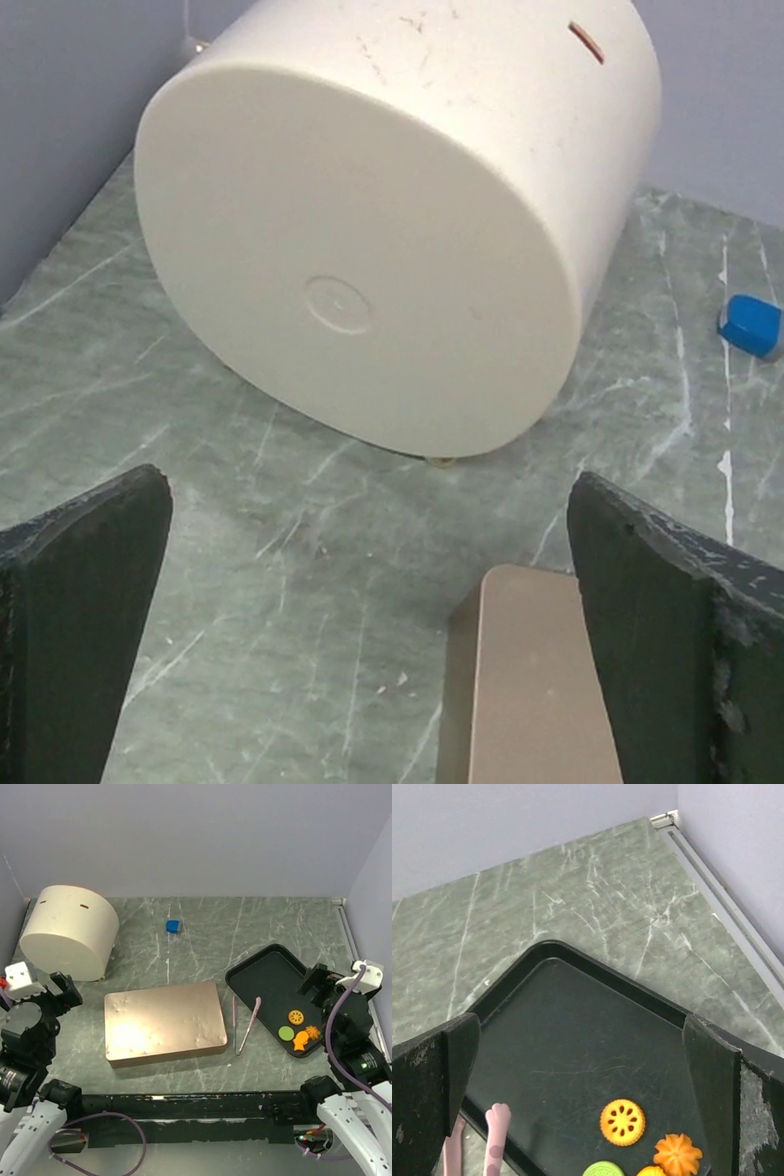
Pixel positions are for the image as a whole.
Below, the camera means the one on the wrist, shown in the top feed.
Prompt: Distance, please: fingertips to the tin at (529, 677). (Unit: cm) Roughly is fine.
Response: 23cm.

